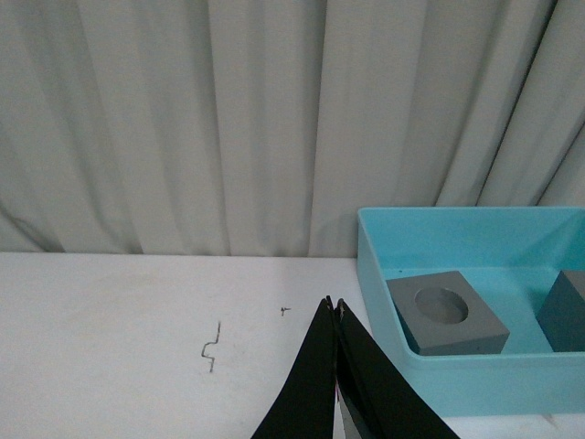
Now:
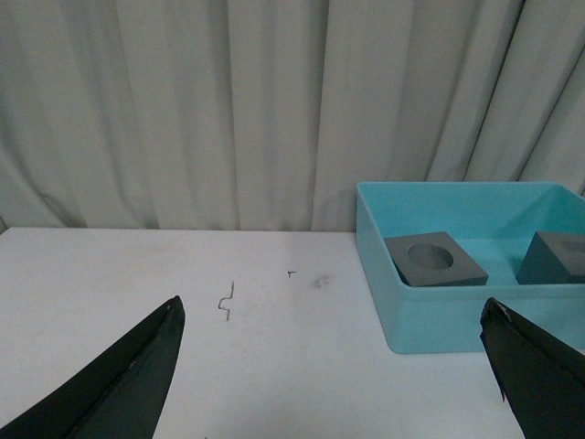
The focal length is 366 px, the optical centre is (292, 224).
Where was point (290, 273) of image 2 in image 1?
[283, 310]
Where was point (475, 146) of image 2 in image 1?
[492, 168]
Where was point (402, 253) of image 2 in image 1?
[409, 301]
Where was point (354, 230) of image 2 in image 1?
[355, 257]
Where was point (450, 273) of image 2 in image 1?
[464, 329]
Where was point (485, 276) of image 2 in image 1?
[506, 333]
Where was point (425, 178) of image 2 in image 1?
[435, 202]
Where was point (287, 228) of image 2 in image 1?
[282, 253]
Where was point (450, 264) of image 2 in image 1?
[464, 316]
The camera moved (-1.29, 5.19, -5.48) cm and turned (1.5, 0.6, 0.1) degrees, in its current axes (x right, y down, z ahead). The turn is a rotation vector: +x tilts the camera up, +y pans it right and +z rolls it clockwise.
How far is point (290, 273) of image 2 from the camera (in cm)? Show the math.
In image 1: (283, 310)
Lens distortion: small
Corrected for the turn = (283, 310) rotated by (-1.5, -0.6, -0.1) degrees = (279, 320)
Shift in y = 320 - 273 = 47 px
Pixels from centre = 320 - 224 = 96 px
Depth = (focal length * move down - pixels from centre * move ahead) / shift = (366 * 5.19 - 96 * (-5.48)) / 47 = (1899.54 - (-526.08)) / 47 = 2425.62 / 47 = 51.6 cm
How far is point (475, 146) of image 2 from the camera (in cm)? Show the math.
In image 1: (492, 168)
Lens distortion: small
Corrected for the turn = (492, 168) rotated by (-1.5, -0.6, -0.1) degrees = (486, 178)
Shift in y = 178 - 146 = 32 px
Pixels from centre = 178 - 224 = -46 px
Depth = (focal length * move down - pixels from centre * move ahead) / shift = (366 * 5.19 - (-46) * (-5.48)) / 32 = (1899.54 - 252.08) / 32 = 1647.46 / 32 = 51.5 cm
